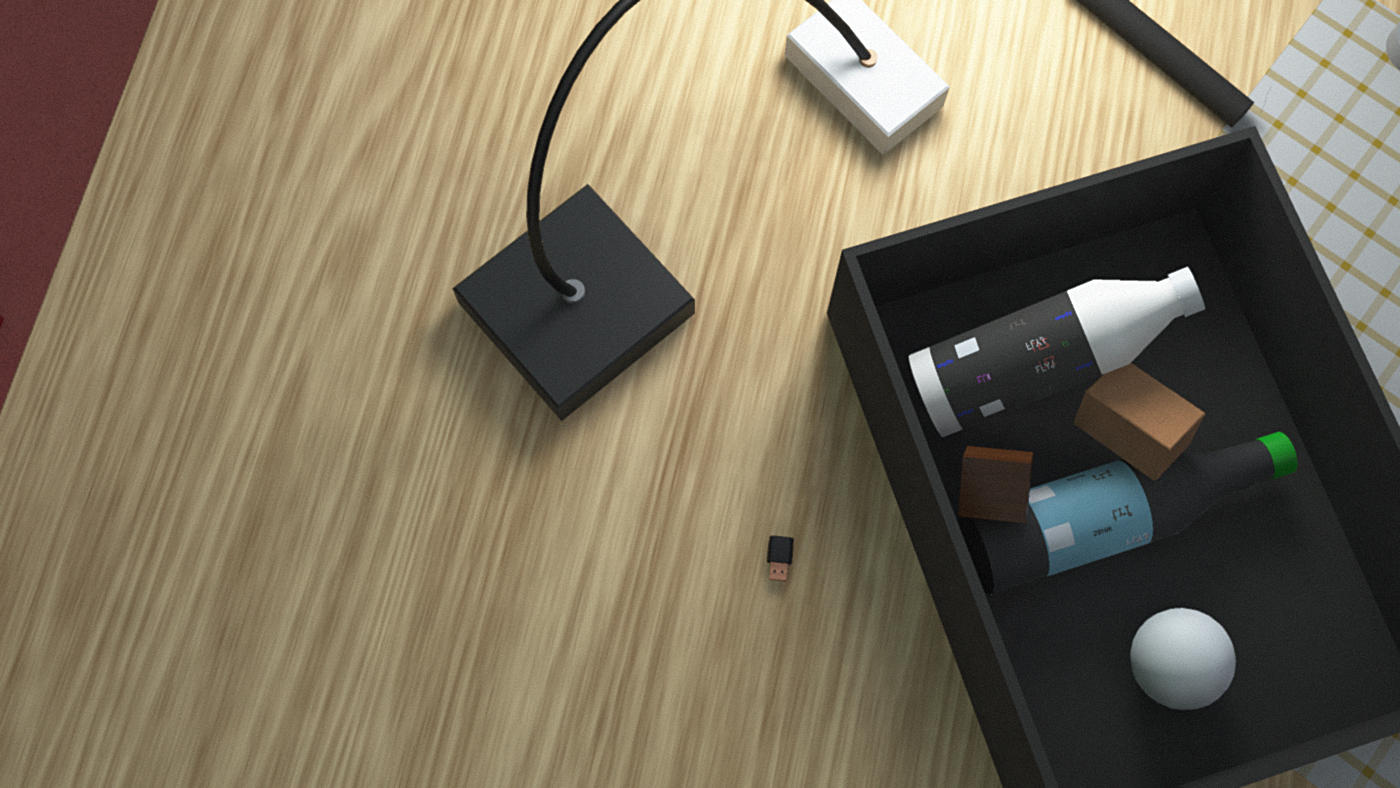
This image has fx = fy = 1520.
- checking depth order, the point at (1158, 421) or the point at (975, 199) nearer the camera?
[A] the point at (1158, 421)
[B] the point at (975, 199)
- A
- Calculate the distance from the box at (1138, 419) to the plug at (779, 556).
[A] 259mm
[B] 438mm
- A
- please estimate depth for the block at (995, 484)
[A] 4779mm
[B] 2173mm
[C] 988mm
[D] 450mm
- C
- Estimate the camera's range to the plug at (779, 556).
[A] 1062mm
[B] 1773mm
[C] 2960mm
[D] 4942mm
- A
